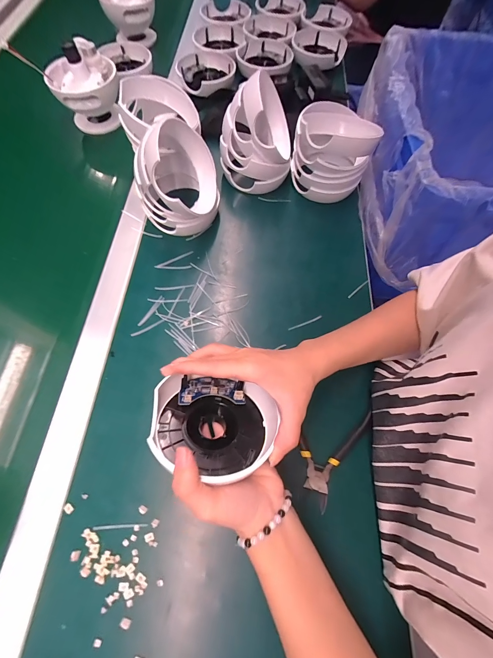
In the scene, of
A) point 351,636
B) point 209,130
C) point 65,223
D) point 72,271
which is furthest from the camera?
point 72,271

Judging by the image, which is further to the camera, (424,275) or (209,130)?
(209,130)

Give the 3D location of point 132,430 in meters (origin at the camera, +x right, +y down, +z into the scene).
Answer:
(-0.130, 0.116, 0.324)

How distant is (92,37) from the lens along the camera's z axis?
0.678m

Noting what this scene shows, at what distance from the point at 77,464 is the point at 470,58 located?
0.937 metres

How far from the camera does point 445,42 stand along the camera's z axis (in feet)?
1.740

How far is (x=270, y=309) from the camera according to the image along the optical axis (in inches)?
15.36

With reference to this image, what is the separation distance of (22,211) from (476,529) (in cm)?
94.8

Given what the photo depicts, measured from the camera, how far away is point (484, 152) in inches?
27.09

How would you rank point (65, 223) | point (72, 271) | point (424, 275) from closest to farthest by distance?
point (424, 275)
point (65, 223)
point (72, 271)

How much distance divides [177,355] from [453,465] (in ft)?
0.954

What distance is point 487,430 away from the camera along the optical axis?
190 mm

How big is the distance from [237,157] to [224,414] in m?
0.378

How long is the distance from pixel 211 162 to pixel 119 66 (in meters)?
0.431

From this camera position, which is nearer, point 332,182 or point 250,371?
point 250,371

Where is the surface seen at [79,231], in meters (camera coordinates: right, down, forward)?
(-0.460, -0.269, 0.782)

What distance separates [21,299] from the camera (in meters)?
0.768

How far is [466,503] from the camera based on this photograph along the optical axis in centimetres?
18.6

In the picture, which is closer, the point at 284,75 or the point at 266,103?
the point at 266,103

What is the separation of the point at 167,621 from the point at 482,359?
350 millimetres

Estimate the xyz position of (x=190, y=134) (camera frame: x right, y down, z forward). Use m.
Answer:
(-0.076, -0.264, 0.384)

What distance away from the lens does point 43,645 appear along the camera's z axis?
0.822ft

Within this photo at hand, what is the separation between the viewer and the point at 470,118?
2.096ft
